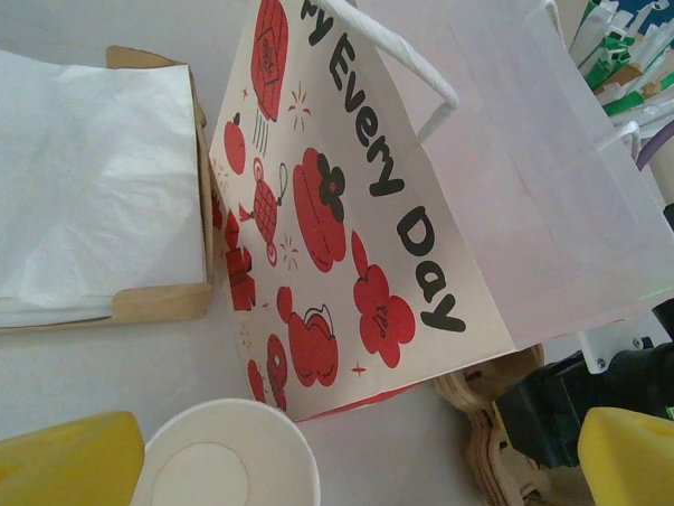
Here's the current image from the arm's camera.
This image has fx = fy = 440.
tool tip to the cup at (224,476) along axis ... 5.1 inches.
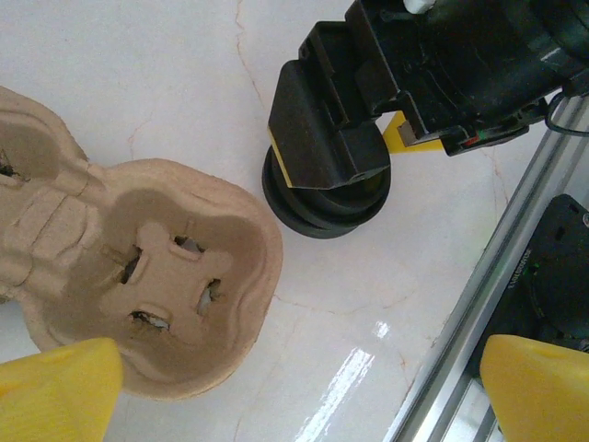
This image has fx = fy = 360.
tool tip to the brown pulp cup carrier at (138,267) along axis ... 4.1 inches.
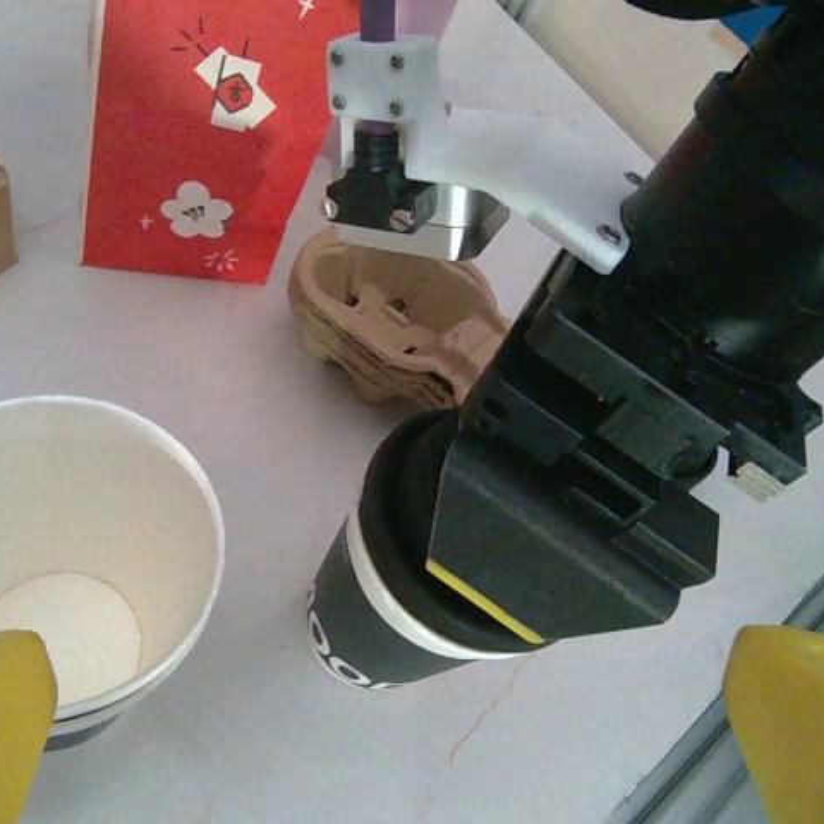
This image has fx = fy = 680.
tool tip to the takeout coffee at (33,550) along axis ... 5.3 inches.
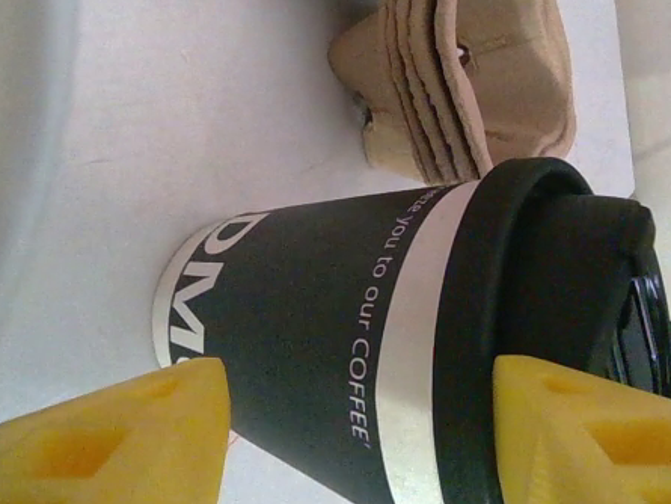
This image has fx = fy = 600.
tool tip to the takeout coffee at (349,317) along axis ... 1.0 inches.
